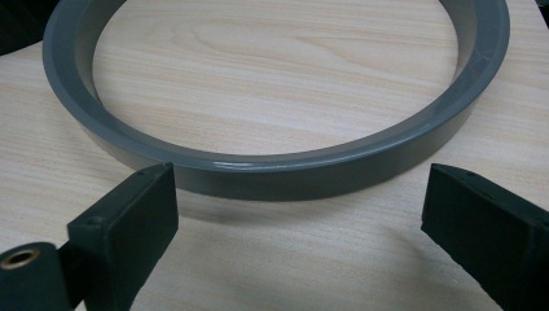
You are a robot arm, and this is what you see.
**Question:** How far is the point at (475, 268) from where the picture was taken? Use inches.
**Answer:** about 2.7 inches

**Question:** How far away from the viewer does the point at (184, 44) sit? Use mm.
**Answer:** about 175 millimeters

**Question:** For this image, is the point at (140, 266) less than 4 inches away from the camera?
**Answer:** yep

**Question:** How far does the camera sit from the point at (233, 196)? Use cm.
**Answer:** about 11.4 centimeters

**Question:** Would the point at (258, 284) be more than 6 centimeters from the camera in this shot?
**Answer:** yep

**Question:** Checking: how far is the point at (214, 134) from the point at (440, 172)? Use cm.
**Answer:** about 9.6 centimeters

